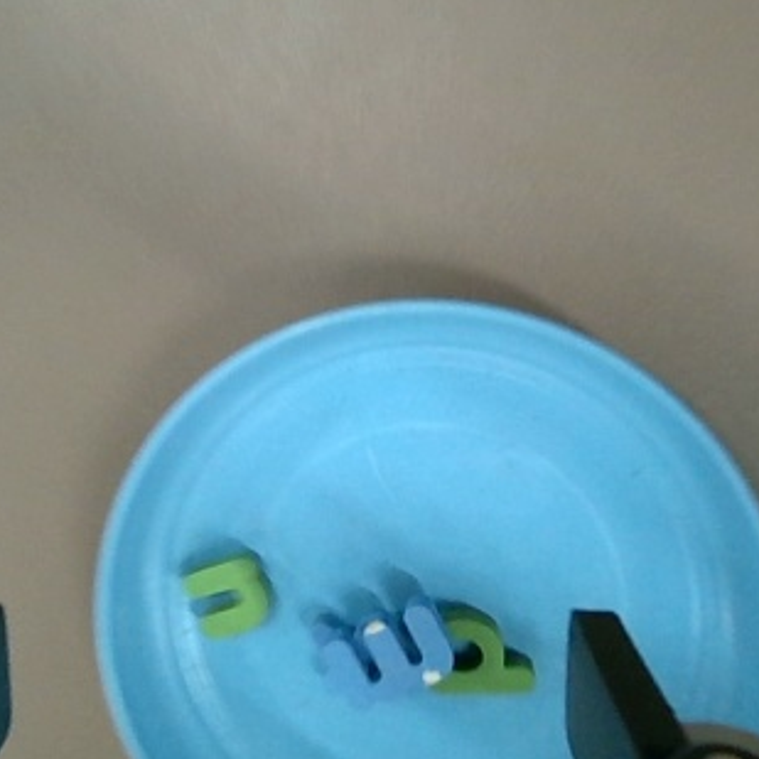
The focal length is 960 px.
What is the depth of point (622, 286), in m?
0.277
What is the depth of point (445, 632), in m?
0.283
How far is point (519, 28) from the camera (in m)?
0.273
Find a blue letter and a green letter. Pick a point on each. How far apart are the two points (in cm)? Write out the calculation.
Blue letter: pixel (384, 647), depth: about 28.4 cm
Green letter: pixel (229, 590), depth: about 29.9 cm
Gap in the image plane: about 5.0 cm
Depth gap = 29.9 - 28.4 = 1.5 cm
Straight-line distance = sqrt(gap in the image plane^2 + depth gap^2) = sqrt(5.0^2 + 1.5^2) = 5.2 cm
